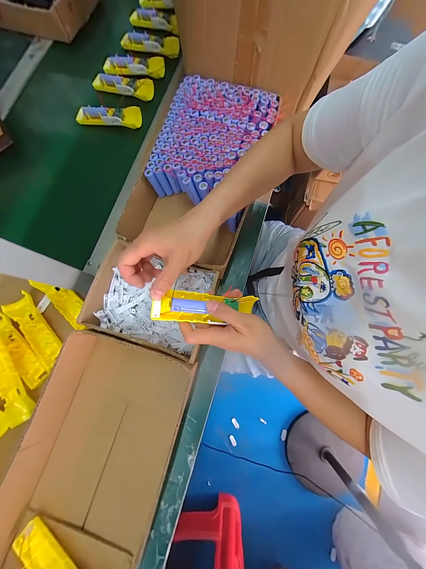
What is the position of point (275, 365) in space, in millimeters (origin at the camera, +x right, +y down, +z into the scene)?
(89, 115, 283)

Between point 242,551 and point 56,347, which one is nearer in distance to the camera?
point 56,347

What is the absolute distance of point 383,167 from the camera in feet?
0.606

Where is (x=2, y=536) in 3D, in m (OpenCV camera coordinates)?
(-0.323, 0.387, 0.305)

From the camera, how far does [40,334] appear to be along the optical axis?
0.384 metres

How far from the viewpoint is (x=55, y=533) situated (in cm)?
32.1

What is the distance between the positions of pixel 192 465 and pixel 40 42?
3.595 feet

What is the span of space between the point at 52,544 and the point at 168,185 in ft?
2.156

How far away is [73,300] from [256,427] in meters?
1.073

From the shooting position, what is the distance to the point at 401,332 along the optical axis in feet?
0.581

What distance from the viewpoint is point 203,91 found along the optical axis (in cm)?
42.3

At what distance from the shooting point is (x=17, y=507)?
0.320 metres

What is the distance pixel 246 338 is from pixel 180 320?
0.091 meters

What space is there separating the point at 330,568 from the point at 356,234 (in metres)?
1.614

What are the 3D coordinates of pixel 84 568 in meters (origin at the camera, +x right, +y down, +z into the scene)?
(-0.203, 0.446, 0.311)

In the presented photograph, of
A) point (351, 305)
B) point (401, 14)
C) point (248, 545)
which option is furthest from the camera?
point (248, 545)

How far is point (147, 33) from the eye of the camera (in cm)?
50.9

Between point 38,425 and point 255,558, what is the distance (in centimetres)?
122.9

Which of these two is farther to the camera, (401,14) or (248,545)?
(248,545)

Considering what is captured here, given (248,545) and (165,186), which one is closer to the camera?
(165,186)

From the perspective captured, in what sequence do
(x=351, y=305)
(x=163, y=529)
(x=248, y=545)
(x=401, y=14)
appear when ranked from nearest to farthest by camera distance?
(x=351, y=305) → (x=163, y=529) → (x=401, y=14) → (x=248, y=545)

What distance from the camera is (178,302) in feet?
0.851

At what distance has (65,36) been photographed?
532 mm
